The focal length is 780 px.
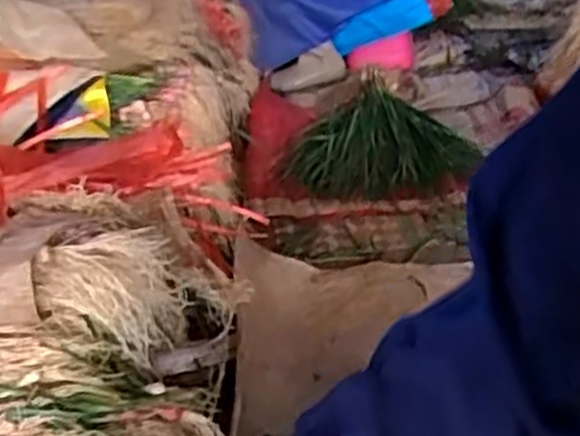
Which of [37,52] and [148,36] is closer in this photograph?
[37,52]

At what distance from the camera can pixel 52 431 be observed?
670 mm

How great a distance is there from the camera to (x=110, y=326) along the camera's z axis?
0.755 m

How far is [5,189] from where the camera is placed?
0.787m

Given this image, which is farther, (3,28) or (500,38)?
(500,38)

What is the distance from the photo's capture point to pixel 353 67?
2.325m

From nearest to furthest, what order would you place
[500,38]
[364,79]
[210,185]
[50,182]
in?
[50,182], [210,185], [364,79], [500,38]

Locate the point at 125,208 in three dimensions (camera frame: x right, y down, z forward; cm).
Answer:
(-17.0, -1.1, 84.3)

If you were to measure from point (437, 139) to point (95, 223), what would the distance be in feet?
3.766

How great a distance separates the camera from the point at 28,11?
3.719 ft

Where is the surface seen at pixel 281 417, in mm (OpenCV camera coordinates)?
(-9, 254, 1018)

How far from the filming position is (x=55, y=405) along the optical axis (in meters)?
0.689

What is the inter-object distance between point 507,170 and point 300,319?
83.1cm

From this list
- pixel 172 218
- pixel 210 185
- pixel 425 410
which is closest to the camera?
pixel 425 410

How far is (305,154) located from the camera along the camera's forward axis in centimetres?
170.7

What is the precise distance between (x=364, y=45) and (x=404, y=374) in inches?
78.90

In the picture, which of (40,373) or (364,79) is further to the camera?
(364,79)

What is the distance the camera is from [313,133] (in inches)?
69.65

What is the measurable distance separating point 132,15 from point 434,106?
992mm

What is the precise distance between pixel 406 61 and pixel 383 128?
0.743m

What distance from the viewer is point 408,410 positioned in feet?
1.313

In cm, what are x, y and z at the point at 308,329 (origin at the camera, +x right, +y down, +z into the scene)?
(2.9, 16.8, 119.4)

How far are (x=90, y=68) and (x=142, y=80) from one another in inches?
3.46
